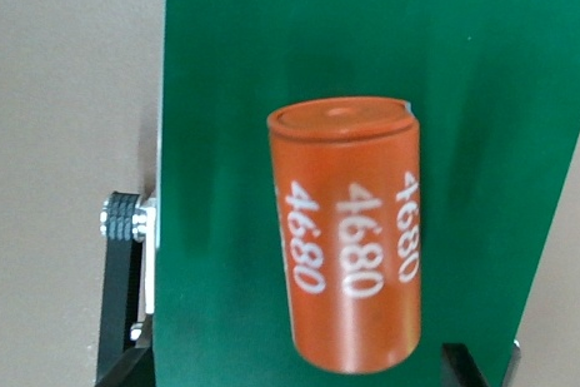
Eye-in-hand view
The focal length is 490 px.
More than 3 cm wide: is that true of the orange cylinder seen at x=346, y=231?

yes

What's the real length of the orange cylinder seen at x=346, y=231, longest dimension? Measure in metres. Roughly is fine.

0.09 m

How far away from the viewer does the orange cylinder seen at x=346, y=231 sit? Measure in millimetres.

135 mm

